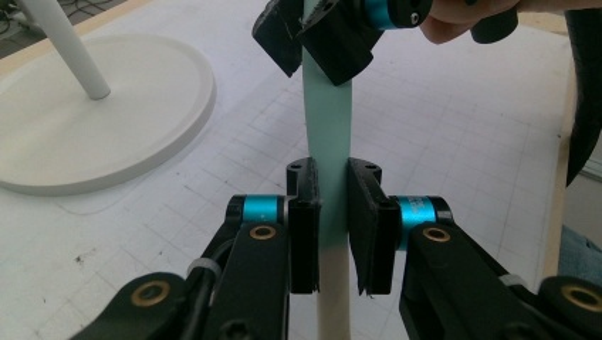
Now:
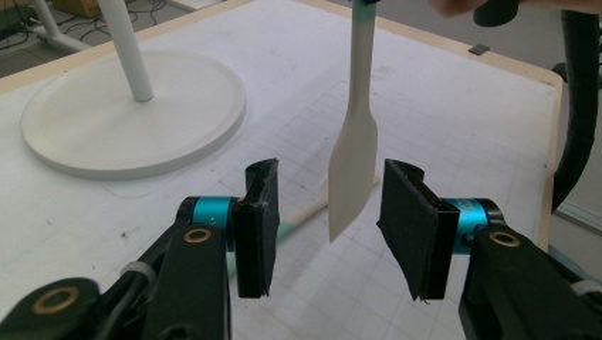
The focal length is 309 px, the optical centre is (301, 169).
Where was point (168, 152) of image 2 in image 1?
[125, 157]
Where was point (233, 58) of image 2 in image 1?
[202, 37]
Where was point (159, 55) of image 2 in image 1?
[118, 42]
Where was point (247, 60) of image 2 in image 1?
[218, 37]
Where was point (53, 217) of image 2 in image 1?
[0, 244]
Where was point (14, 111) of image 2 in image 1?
out of view
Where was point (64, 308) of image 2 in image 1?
on the gripper
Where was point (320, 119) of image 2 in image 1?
[299, 101]
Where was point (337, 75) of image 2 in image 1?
hidden
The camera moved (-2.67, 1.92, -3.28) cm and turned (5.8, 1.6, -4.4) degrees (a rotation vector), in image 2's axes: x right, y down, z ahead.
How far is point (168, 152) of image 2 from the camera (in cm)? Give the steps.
In image 1: (125, 157)
Lens distortion: small
With the camera's turn undone = (125, 157) rotated by (-5.8, -1.6, 4.4) degrees = (114, 174)
Shift in x = 114 - 168 = -54 px
Pixels from centre = 114 - 301 = -187 px
Depth = (focal length * move right - pixels from centre * move ahead) / shift = (309 * (-2.67) - (-187) * (-3.28)) / (-54) = (-825.03 - 613.36) / (-54) = -1438.39 / (-54) = 26.6 cm
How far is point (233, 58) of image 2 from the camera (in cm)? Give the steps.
In image 1: (202, 37)
Lens distortion: small
With the camera's turn undone = (202, 37) rotated by (-5.8, -1.6, 4.4) degrees = (205, 64)
Shift in x = 205 - 233 = -28 px
Pixels from centre = 205 - 301 = -96 px
Depth = (focal length * move right - pixels from centre * move ahead) / shift = (309 * (-2.67) - (-96) * (-3.28)) / (-28) = (-825.03 - 314.88) / (-28) = -1139.91 / (-28) = 40.7 cm
